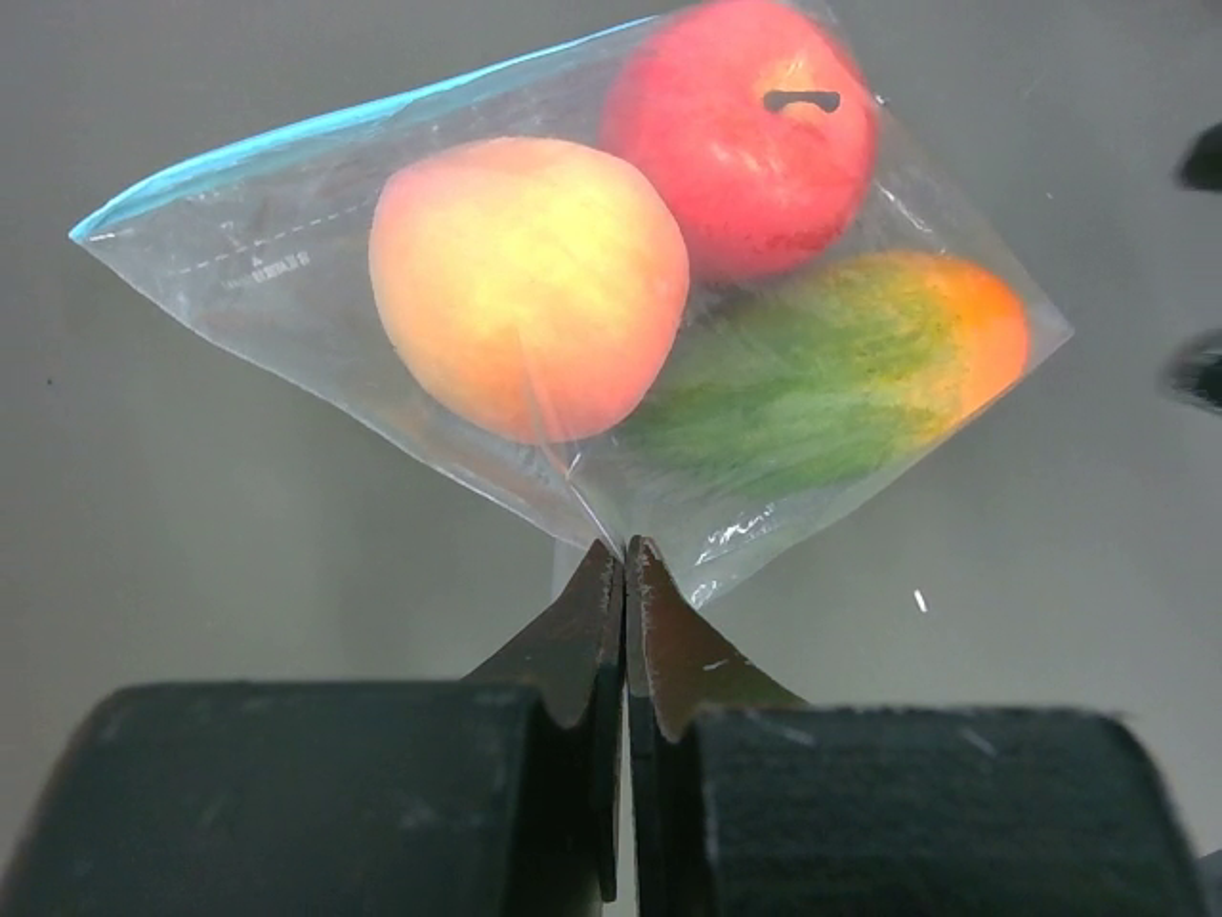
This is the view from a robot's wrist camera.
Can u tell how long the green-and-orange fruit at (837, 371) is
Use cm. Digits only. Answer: 11.5
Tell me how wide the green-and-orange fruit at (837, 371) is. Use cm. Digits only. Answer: 5.7
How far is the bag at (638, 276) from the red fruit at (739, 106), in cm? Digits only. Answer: 5.9
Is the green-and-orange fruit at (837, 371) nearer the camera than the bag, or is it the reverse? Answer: bag
